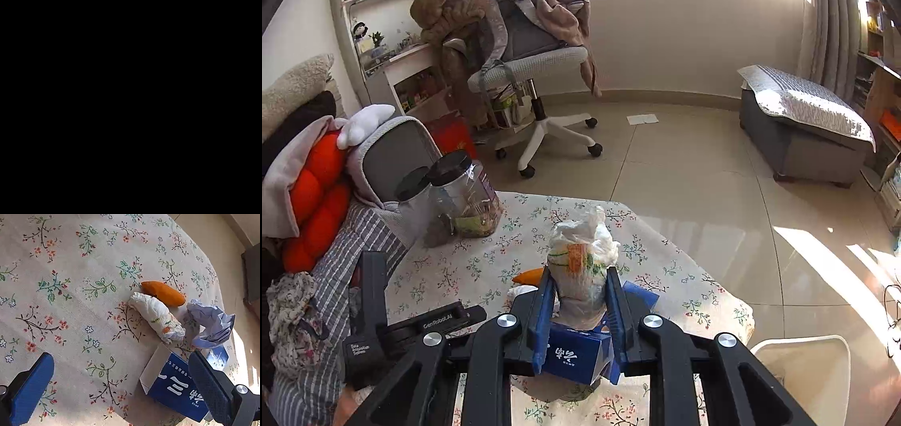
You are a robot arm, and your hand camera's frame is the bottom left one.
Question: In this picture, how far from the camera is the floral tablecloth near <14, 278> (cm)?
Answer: 16 centimeters

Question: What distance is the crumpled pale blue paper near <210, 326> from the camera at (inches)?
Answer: 9 inches

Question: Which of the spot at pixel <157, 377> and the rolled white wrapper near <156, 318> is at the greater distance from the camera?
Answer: the rolled white wrapper near <156, 318>

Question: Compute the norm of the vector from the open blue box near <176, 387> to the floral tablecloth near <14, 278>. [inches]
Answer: 9 inches

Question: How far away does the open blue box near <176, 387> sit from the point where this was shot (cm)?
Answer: 18 centimeters

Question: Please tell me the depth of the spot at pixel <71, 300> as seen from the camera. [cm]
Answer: 19 centimeters

